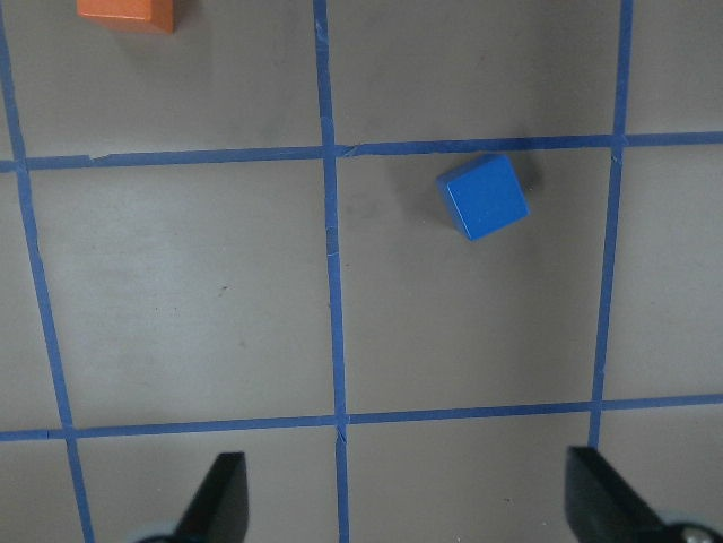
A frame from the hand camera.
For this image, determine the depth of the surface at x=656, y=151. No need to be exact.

around 435 mm

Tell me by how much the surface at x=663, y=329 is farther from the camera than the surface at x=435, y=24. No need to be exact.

around 69 mm

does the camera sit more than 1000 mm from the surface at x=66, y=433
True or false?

false

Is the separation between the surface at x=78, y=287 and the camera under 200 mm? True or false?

false

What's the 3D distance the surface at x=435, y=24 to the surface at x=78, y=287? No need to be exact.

around 362 mm

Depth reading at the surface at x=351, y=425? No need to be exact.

around 485 mm

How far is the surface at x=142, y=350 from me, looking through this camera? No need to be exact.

around 459 mm

